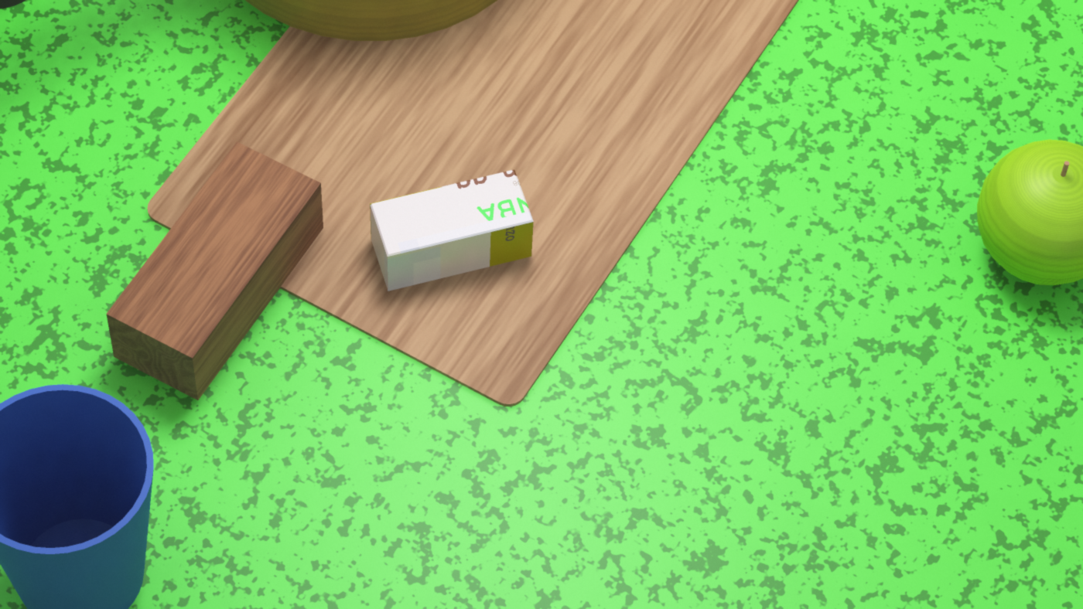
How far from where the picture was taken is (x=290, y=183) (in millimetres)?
1462

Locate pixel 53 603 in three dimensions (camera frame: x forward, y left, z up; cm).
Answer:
(134.3, 22.2, -13.6)

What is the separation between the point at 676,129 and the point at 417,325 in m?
0.18

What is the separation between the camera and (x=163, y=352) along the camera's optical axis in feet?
4.65

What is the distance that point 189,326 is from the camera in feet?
4.65

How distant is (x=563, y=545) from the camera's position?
55.49 inches

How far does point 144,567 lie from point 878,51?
1.589ft

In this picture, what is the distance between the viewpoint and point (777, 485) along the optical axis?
4.692 ft

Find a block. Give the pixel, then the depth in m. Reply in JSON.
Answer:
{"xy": [216, 270], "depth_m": 1.433}

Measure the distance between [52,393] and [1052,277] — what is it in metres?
0.49

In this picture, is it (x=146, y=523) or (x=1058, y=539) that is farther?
(x=1058, y=539)

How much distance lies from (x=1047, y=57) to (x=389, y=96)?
1.151ft

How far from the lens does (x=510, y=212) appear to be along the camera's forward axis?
1.47 meters

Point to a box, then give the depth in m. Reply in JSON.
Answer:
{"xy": [451, 229], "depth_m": 1.459}

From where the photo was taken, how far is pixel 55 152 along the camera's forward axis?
151.9 cm

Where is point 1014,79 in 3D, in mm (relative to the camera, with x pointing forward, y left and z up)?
(1563, -250, 119)

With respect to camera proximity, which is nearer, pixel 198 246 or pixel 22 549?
pixel 22 549

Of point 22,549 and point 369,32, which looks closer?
point 22,549

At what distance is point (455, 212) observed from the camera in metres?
1.46
